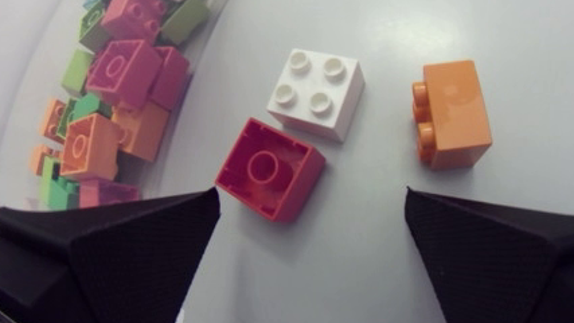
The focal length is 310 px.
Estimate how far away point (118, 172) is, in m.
0.12
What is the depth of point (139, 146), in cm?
13.7
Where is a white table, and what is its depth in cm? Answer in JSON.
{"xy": [539, 59], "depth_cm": 11.6}
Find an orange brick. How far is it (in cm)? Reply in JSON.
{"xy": [452, 112], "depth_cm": 9.2}
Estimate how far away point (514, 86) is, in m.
0.12
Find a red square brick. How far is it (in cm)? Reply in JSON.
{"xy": [270, 168], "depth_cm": 12.3}
